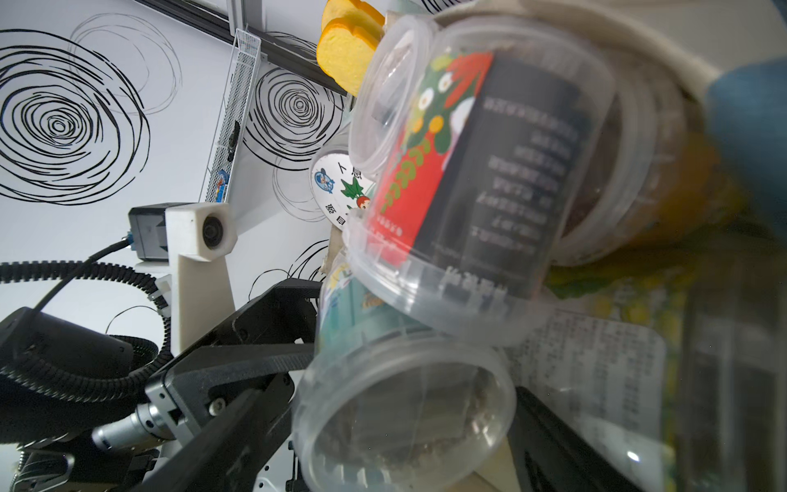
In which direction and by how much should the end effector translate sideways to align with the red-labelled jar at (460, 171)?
1.7 centimetres to the right

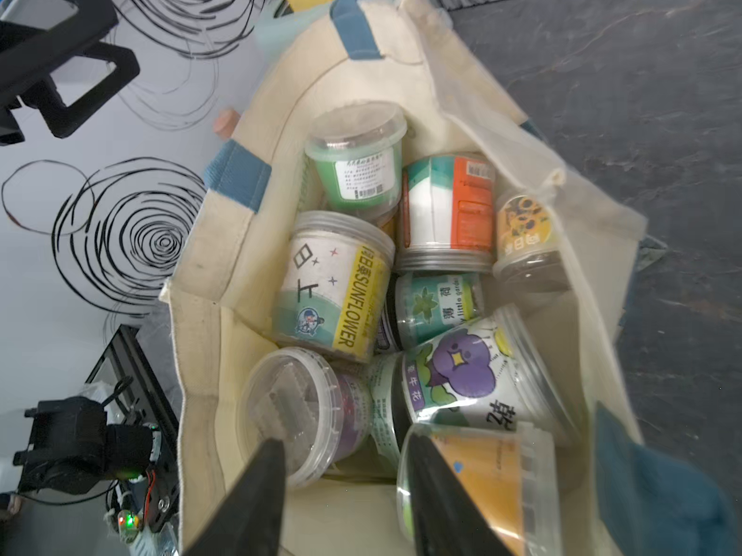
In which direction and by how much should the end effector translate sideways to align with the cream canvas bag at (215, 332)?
7.6 centimetres to the left

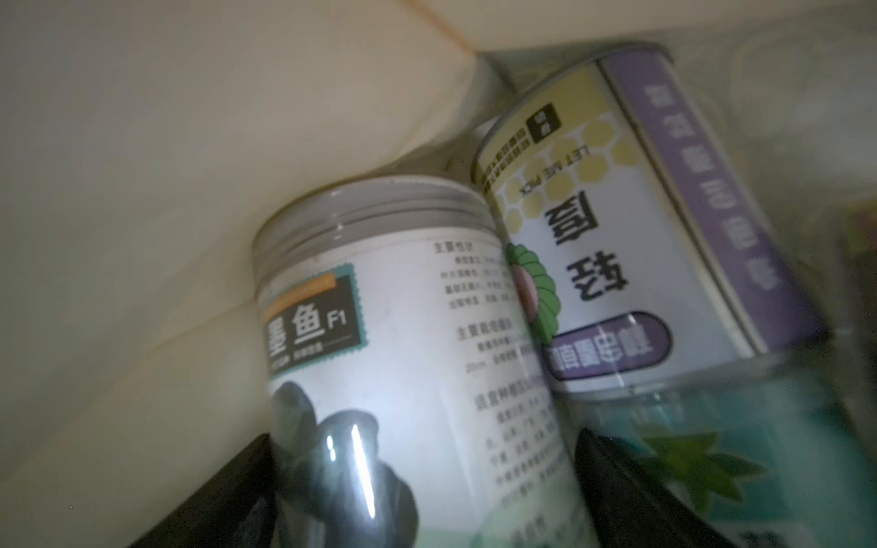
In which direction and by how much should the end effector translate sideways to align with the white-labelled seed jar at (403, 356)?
0.7 centimetres to the left

